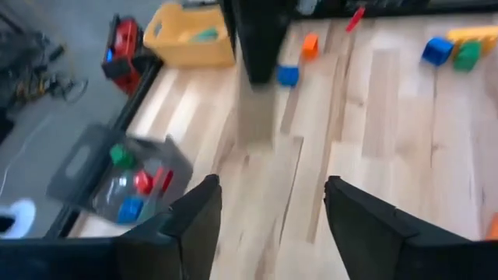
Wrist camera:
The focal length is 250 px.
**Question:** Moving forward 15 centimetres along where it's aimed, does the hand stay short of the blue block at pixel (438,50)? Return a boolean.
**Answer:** true

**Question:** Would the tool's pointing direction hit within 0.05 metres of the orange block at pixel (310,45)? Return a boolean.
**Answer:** false

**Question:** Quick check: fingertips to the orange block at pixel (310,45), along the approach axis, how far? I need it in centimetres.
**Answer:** 39.9 centimetres

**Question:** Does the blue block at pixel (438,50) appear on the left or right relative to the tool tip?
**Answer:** right

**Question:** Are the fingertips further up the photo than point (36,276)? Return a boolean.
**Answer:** true

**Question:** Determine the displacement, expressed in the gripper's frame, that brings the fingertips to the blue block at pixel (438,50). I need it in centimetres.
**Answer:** 27.7 centimetres to the right; 5.8 centimetres up; 31.5 centimetres forward

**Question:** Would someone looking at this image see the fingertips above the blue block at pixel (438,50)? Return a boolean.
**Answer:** false

